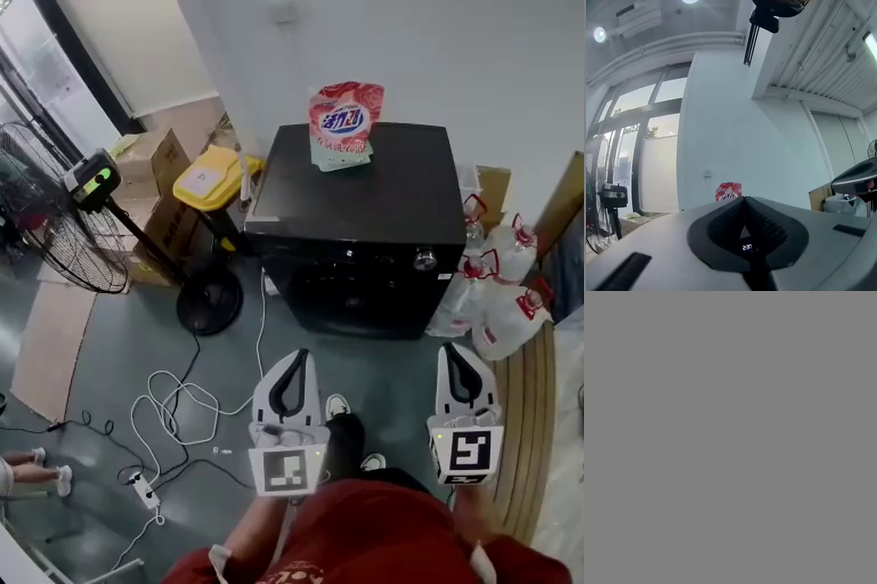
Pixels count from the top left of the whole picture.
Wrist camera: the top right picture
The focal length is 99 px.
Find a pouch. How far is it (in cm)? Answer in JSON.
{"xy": [728, 193], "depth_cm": 74.3}
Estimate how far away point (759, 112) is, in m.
1.648
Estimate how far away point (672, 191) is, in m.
1.281
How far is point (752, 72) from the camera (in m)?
1.499
